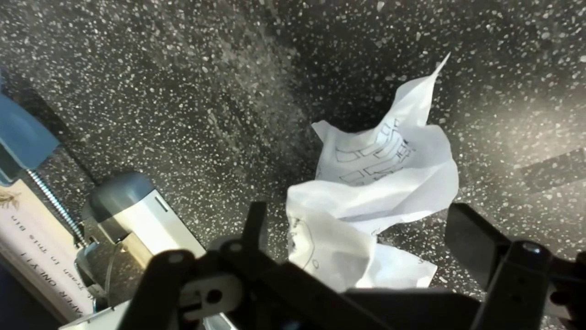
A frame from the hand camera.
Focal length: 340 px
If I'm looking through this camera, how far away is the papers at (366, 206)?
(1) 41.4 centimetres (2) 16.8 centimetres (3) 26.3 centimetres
2
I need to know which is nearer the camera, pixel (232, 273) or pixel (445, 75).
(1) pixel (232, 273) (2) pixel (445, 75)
1
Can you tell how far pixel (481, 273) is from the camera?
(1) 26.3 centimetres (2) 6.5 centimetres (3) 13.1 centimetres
3
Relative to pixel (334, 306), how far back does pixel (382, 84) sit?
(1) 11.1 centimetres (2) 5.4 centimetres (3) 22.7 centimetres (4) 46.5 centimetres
1
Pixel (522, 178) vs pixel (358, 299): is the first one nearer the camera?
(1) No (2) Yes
1
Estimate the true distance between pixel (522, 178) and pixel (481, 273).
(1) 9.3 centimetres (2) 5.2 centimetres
1
